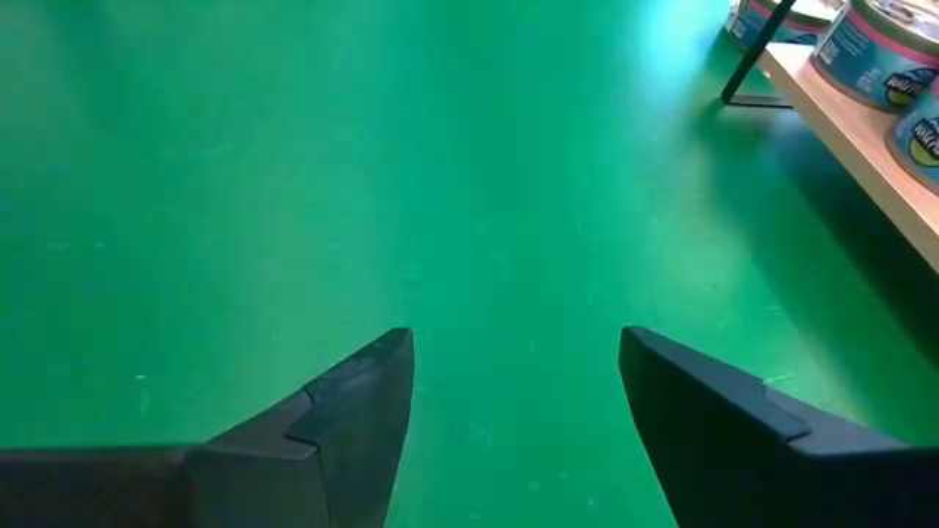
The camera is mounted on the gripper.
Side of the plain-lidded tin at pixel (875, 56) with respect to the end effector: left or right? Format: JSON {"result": "right"}
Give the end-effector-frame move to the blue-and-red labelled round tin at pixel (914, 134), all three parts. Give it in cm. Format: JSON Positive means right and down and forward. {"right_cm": 22.5, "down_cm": -3.3, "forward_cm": 16.8}
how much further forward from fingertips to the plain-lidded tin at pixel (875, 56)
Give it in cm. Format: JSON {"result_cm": 20.7}
